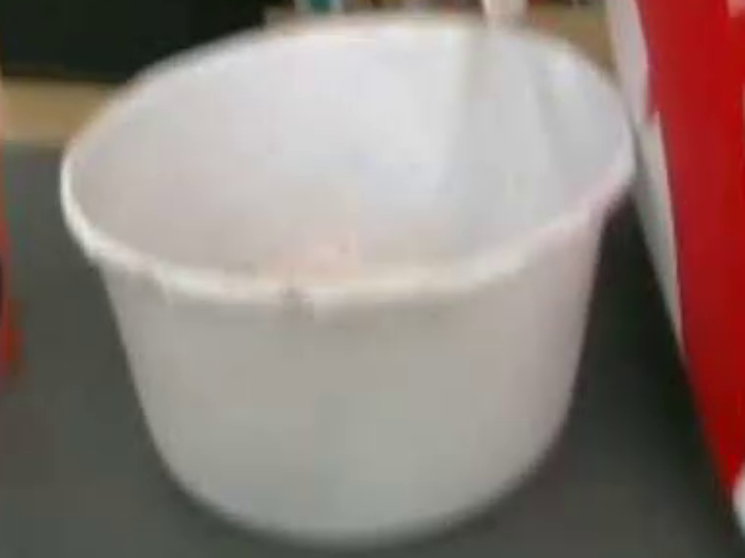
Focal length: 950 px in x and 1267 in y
Query: Is the breadth of the wide white plastic bowl at pixel column 336, row 217 smaller than 34 centimeters?
A) Yes
B) No
Result: A
